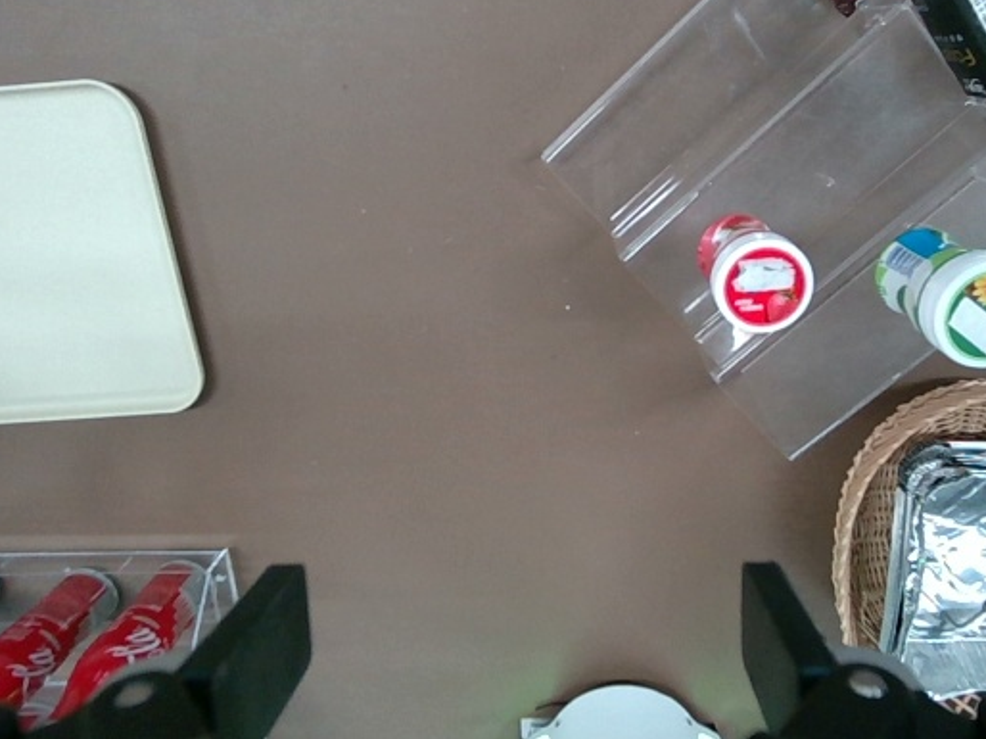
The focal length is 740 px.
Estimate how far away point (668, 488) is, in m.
0.638
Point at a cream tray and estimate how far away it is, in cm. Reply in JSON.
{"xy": [58, 256], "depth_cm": 58.1}
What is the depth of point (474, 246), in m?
0.576
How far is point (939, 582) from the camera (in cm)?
61.0
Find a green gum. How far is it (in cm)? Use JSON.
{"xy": [967, 298], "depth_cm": 34.2}
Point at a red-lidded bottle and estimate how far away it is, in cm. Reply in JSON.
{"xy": [756, 273], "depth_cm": 40.3}
